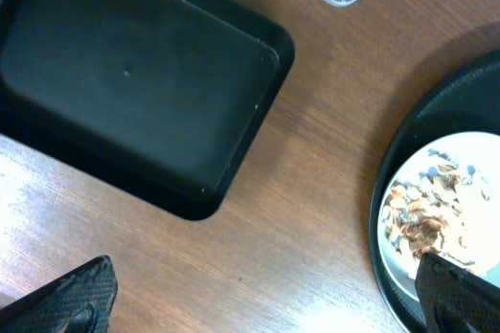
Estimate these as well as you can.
[request] Tapping the bowl at (484, 154) on its left edge sends it which way, toward the centre or away from the centre of the image?
[reply] away from the centre
[request] Which half of a mirrored copy of this photo contains the part of the bowl at (484, 154), right or left?
[reply] left
